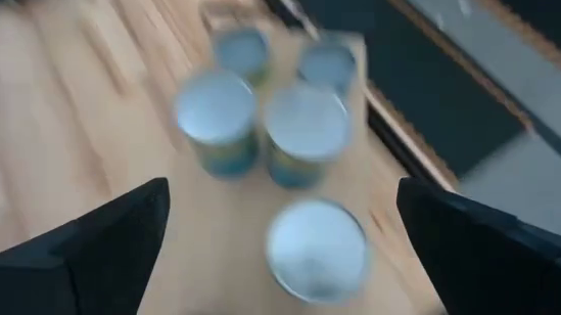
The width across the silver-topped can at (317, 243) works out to 7 centimetres.
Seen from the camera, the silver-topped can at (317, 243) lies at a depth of 23 centimetres.
